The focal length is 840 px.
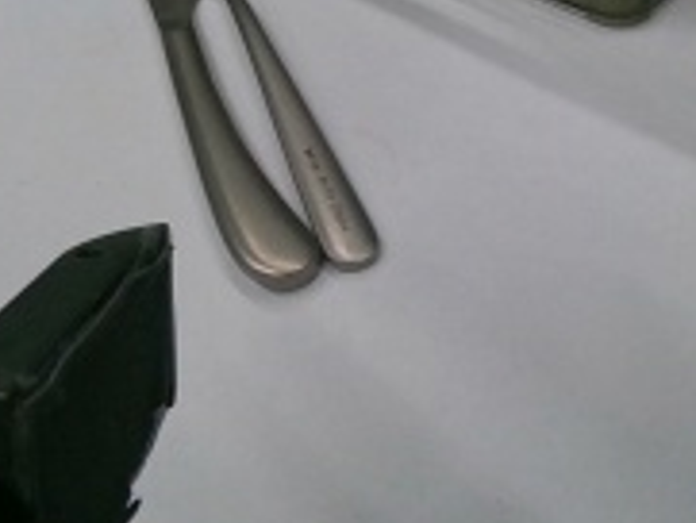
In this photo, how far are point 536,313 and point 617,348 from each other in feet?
0.057

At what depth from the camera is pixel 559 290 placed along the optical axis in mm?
171

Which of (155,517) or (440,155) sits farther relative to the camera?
(440,155)

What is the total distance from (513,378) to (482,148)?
65 millimetres

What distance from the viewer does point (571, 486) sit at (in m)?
0.145

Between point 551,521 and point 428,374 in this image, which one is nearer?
point 551,521

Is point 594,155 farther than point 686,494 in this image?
Yes

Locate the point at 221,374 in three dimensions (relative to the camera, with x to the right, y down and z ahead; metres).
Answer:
(-0.026, 0.023, 0.174)

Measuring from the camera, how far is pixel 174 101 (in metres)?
0.237

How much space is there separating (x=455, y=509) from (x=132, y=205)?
113 mm

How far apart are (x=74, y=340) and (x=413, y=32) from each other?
0.185m

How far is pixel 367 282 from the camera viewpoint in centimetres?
18.3

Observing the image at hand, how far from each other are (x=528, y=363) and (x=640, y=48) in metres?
0.103

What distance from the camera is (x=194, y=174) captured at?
216 mm

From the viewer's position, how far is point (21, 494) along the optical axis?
0.066 metres

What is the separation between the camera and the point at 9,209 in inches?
8.67

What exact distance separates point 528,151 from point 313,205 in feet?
0.175

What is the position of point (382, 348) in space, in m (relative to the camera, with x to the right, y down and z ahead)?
(0.007, 0.017, 0.171)

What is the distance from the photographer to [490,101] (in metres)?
0.213

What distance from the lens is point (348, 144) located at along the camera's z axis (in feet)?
0.700

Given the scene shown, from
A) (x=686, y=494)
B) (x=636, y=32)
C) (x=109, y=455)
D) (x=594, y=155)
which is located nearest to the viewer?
(x=109, y=455)

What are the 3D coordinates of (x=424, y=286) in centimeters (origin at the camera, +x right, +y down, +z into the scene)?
(1.7, 0.5, 17.9)

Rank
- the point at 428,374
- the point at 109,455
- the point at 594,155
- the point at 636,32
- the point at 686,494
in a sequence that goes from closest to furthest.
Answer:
1. the point at 109,455
2. the point at 686,494
3. the point at 428,374
4. the point at 594,155
5. the point at 636,32
